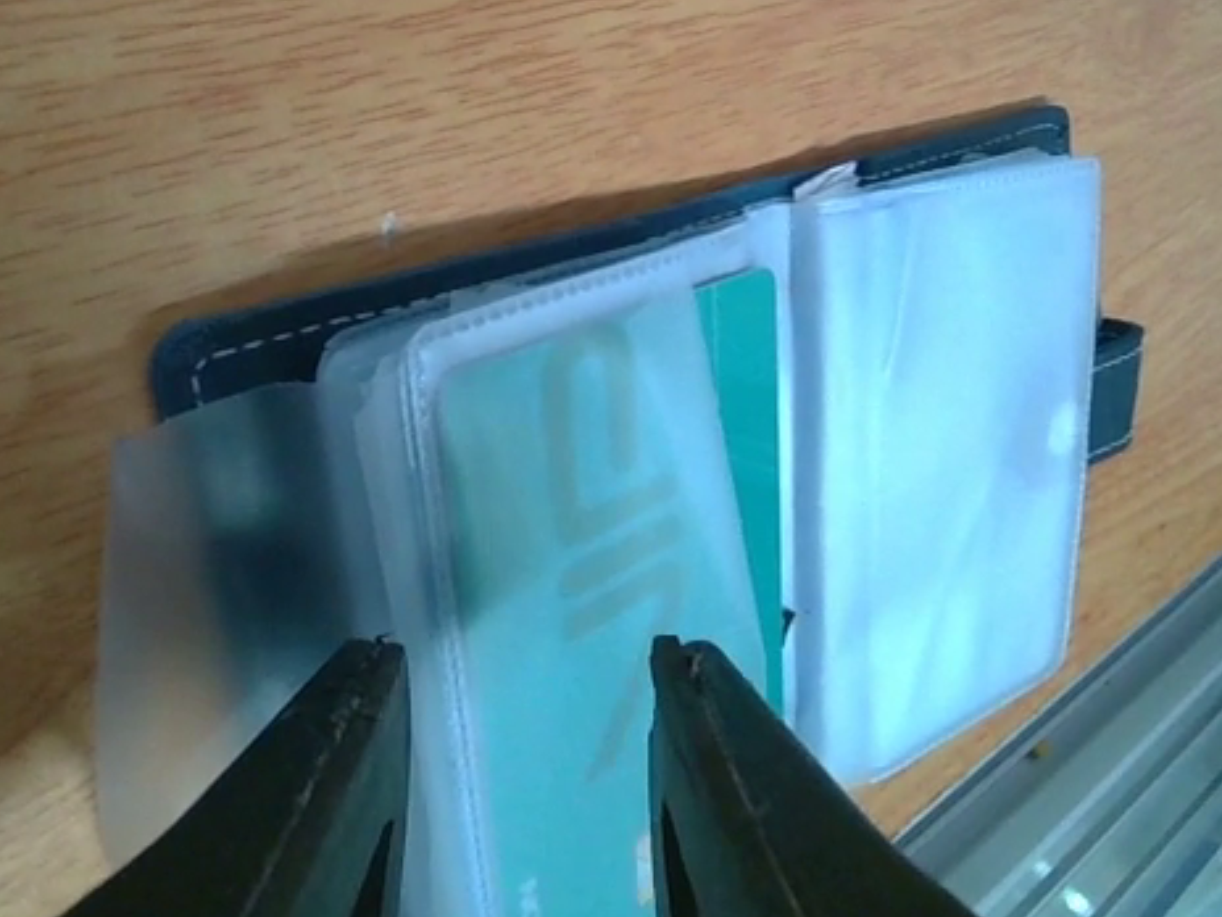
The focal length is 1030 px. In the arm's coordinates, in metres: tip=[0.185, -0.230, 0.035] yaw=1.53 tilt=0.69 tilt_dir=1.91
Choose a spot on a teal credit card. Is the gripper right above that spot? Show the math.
Teal credit card: at (588, 444)
Where the gripper would land: (454, 641)
Error right in the picture ≈ 0.018 m
Error up in the picture ≈ 0.018 m
Picture right, in the arm's axes = (cos(yaw), sin(yaw)) = (cos(1.53), sin(1.53)) = (0.041, 0.999)
Picture up, in the arm's axes = (-sin(yaw), cos(yaw)) = (-0.999, 0.041)
Move = error right · picture right + error up · picture up = 0.018 · (0.041, 0.999) + 0.018 · (-0.999, 0.041) = (-0.017, 0.019) m
Target = tip + move = (0.185, -0.230) + (-0.017, 0.019) = (0.168, -0.211) m
Length of the move = √((-0.017)² + 0.019²) = 0.025 m
Lined up (within 0.02 m)? 0.025 ≥ 0.02, so no
